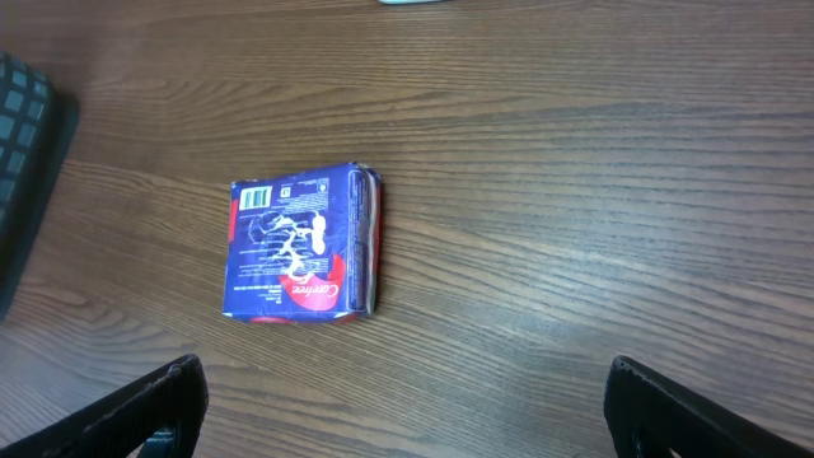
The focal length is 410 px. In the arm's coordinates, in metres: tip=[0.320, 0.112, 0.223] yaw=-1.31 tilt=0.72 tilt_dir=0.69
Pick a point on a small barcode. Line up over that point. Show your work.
Small barcode: at (256, 196)
Going straight down, the gripper lands at: (509, 336)
Gap right in the image ≈ -0.198 m
Gap up in the image ≈ 0.111 m
Image right, in the arm's axes = (cos(yaw), sin(yaw)) = (cos(-1.31), sin(-1.31)) = (0.258, -0.966)
Image up, in the arm's axes = (-sin(yaw), cos(yaw)) = (0.966, 0.258)
Move = gap right · image right + gap up · image up = -0.198 · (0.258, -0.966) + 0.111 · (0.966, 0.258) = (0.056, 0.220) m
Goal = tip + move = (0.320, 0.112) + (0.056, 0.220) = (0.376, 0.332) m
Length of the move = √(0.056² + 0.220²) = 0.227 m
Lined up before moving (within 0.02 m)? 0.227 ≥ 0.02, so no
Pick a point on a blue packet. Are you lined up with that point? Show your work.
Blue packet: at (303, 215)
Going straight down, the gripper lands at: (509, 336)
Gap right in the image ≈ -0.149 m
Gap up in the image ≈ 0.090 m
Image right, in the arm's axes = (cos(yaw), sin(yaw)) = (cos(-1.31), sin(-1.31)) = (0.258, -0.966)
Image up, in the arm's axes = (-sin(yaw), cos(yaw)) = (0.966, 0.258)
Move = gap right · image right + gap up · image up = -0.149 · (0.258, -0.966) + 0.090 · (0.966, 0.258) = (0.048, 0.167) m
Goal = tip + move = (0.320, 0.112) + (0.048, 0.167) = (0.368, 0.279) m
Length of the move = √(0.048² + 0.167²) = 0.174 m
Lined up (within 0.02 m)? 0.174 ≥ 0.02, so no
